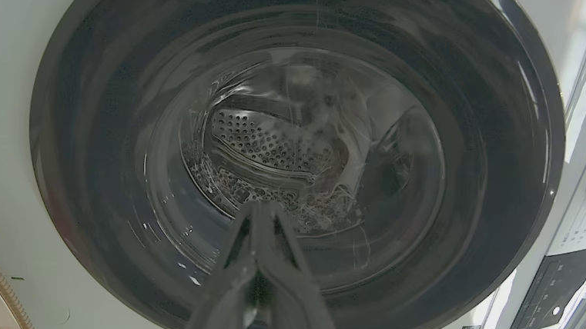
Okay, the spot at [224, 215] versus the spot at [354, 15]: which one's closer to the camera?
the spot at [354, 15]
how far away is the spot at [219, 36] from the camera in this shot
319 mm
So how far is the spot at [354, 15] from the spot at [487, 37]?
99 mm
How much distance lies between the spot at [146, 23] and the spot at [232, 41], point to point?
70 mm
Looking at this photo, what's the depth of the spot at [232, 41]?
324 mm
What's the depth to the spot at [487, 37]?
299 mm
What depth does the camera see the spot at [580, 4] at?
333 mm
